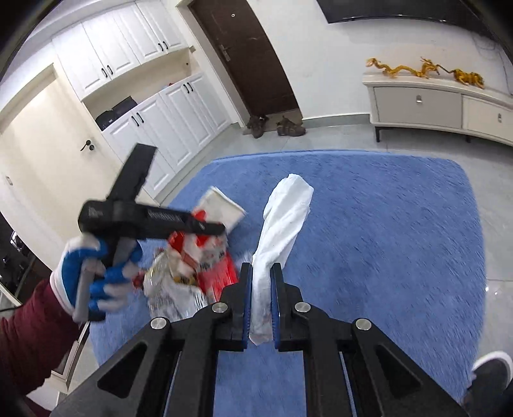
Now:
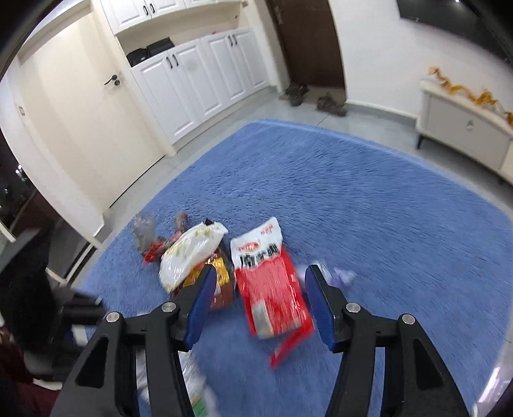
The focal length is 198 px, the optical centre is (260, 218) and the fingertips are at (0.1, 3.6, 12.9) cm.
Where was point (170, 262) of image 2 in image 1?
[150, 280]
